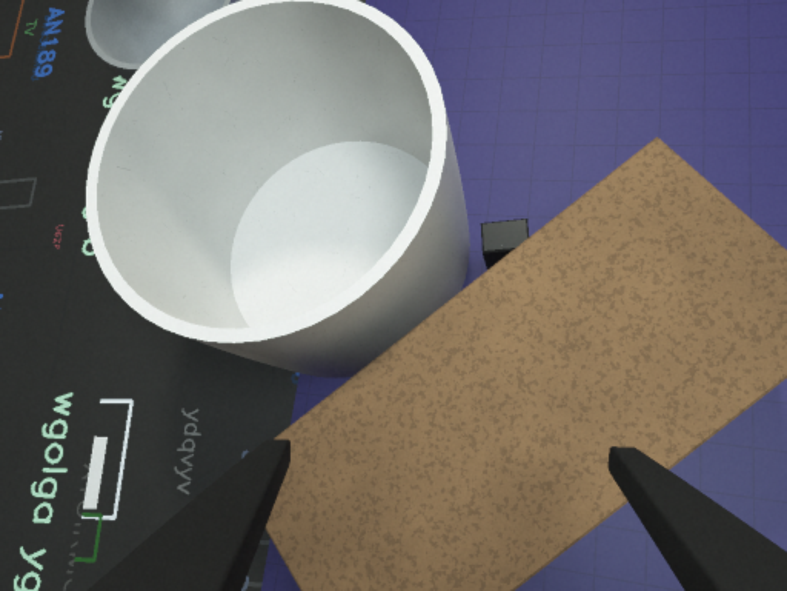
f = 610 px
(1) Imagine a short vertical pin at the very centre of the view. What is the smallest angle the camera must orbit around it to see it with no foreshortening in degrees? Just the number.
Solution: 69
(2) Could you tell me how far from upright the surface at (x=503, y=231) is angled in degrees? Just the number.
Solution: 90
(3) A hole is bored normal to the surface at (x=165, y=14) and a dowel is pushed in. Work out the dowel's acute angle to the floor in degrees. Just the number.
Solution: 5
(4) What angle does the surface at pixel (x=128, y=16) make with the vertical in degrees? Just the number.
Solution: 3
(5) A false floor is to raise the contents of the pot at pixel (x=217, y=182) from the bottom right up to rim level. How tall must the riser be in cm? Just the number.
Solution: 10
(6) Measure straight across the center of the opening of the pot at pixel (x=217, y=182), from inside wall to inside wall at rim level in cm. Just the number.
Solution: 13
